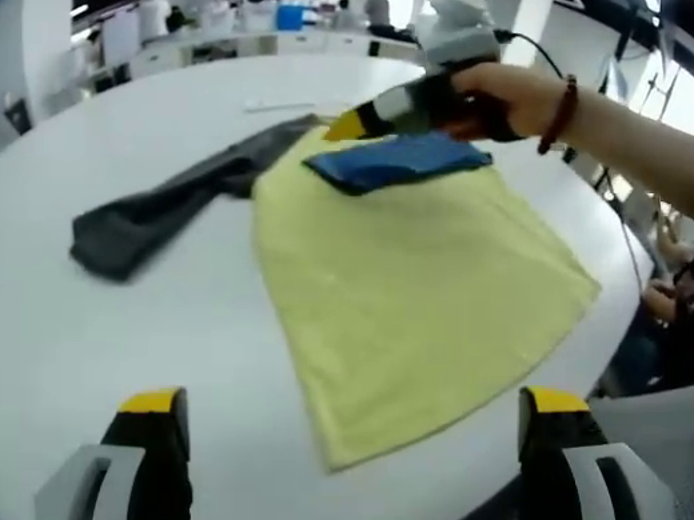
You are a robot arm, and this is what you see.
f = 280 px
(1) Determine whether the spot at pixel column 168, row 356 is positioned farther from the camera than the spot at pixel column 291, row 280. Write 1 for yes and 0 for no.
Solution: 0
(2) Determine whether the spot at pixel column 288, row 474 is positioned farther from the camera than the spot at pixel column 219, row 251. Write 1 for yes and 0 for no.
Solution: 0
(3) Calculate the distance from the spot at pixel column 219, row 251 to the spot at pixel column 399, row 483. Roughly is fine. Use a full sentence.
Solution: The distance of the spot at pixel column 219, row 251 from the spot at pixel column 399, row 483 is about 0.22 m.
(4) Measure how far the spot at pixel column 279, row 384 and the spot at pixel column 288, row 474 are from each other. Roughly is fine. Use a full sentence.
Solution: The real-world distance between the spot at pixel column 279, row 384 and the spot at pixel column 288, row 474 is approximately 0.06 m.
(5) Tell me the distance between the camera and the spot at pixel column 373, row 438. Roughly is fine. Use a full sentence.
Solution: The spot at pixel column 373, row 438 lies at roughly 0.14 m from the camera.
